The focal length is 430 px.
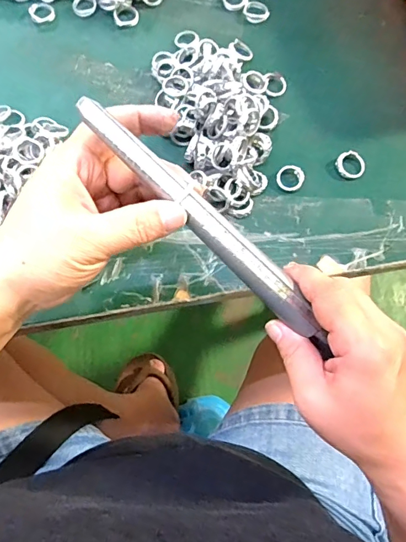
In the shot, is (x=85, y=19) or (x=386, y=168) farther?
(x=85, y=19)

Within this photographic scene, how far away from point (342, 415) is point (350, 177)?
0.634 feet

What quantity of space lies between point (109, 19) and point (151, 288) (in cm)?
26.3

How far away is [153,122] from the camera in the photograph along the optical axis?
24.2cm

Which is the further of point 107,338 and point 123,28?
point 107,338

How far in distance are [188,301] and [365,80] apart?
25.4 centimetres

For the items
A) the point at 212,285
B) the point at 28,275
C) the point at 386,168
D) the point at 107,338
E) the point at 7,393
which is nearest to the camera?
the point at 28,275

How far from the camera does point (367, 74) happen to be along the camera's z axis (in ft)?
1.255

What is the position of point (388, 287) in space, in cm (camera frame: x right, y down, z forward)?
(46.0, 4.2, 106.3)

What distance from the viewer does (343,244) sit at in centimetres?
32.4

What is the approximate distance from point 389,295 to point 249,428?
2.403 ft

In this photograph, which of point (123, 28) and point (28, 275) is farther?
point (123, 28)

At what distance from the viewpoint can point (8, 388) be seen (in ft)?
1.493

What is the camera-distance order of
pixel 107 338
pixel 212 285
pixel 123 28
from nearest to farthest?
pixel 212 285 → pixel 123 28 → pixel 107 338

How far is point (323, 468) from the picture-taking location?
42.6 cm

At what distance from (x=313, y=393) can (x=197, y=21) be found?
34.1 cm

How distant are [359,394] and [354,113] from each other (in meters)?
0.248

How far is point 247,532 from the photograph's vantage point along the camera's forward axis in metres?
0.204

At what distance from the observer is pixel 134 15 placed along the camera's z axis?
1.286ft

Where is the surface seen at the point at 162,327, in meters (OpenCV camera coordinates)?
(-0.096, 0.132, 1.013)

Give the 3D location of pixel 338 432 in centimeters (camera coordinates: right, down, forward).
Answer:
(7.4, 8.8, 23.5)

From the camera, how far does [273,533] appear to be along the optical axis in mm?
201

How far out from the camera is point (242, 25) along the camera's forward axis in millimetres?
392
